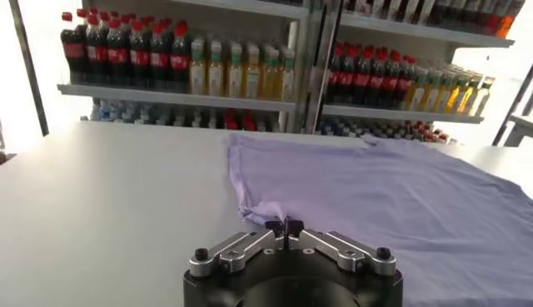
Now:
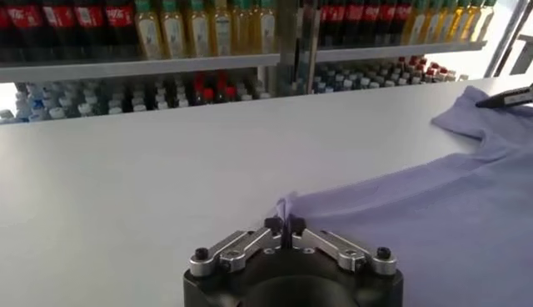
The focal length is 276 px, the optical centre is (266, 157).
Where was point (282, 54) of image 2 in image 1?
[297, 104]
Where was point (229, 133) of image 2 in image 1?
[230, 146]
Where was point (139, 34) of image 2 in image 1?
[190, 75]
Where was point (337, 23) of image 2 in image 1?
[346, 86]
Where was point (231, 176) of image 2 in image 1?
[223, 166]
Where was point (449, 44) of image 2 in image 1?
[448, 115]
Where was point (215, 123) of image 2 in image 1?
[224, 139]
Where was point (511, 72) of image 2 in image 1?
[505, 145]
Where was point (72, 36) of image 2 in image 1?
[143, 71]
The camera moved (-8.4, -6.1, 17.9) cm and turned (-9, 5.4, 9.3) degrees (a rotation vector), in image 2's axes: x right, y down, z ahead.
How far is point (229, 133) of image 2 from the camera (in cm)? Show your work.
Match in image 1: (230, 146)
Lens distortion: small
With the camera's turn undone = (230, 146) rotated by (9, -5.4, -9.3) degrees = (197, 110)
Parallax in x = 197 - 229 = -32 px
Pixels from centre = 197 - 266 = -69 px
Depth = (focal length × move right - pixels from centre × move ahead) / parallax = (276 × (-8.4) - (-69) × 17.9) / (-32) = (-2318.4 - (-1235.1)) / (-32) = -1083.3 / (-32) = 33.9 cm
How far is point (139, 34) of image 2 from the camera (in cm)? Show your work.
Match in image 1: (190, 75)
Lens distortion: small
With the camera's turn undone = (190, 75) rotated by (9, -5.4, -9.3) degrees = (138, 39)
Parallax in y = 39 - 34 = 5 px, too small to triangulate
Depth ≈ 78.5 cm
